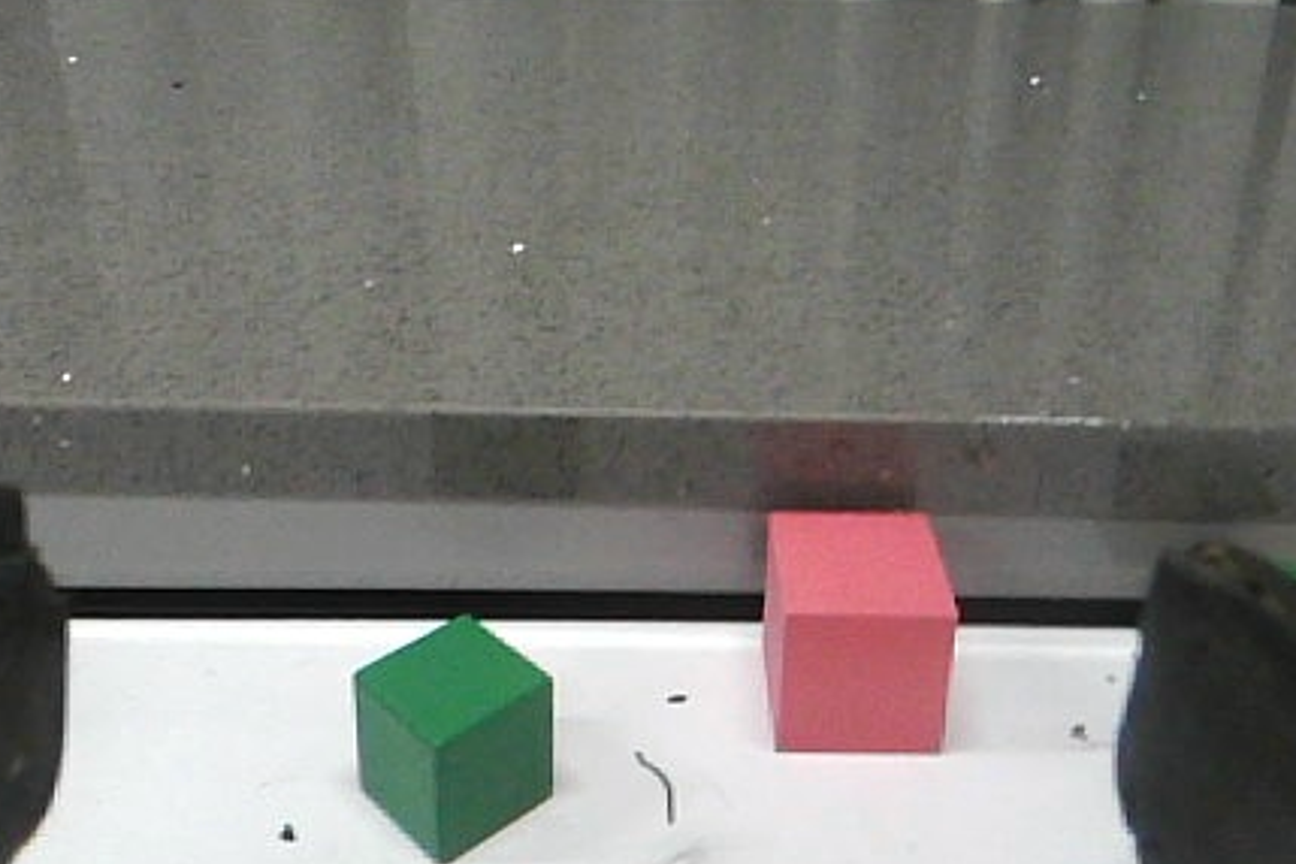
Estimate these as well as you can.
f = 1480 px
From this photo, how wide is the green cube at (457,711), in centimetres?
around 7.3 cm

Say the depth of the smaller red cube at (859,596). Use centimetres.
around 50.7 cm

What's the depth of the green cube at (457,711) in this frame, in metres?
around 0.470 m

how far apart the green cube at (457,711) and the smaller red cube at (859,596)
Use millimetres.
around 141 mm

